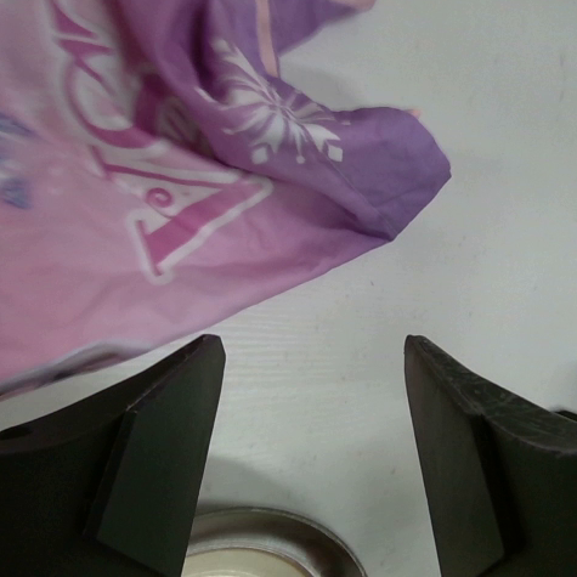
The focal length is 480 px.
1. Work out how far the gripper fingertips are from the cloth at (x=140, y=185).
12.4 cm.
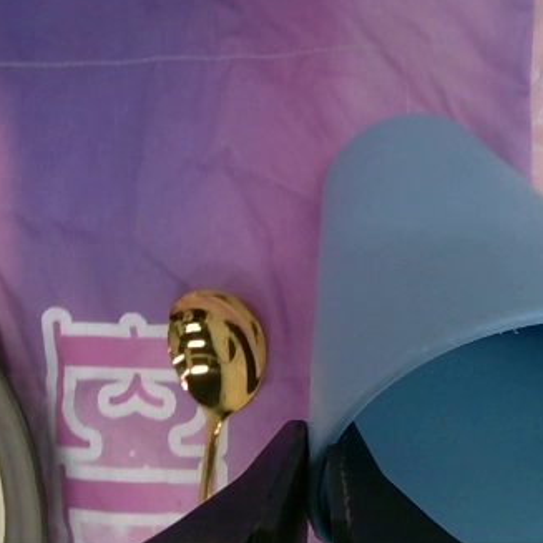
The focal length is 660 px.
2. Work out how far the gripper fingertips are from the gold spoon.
9.8 cm.
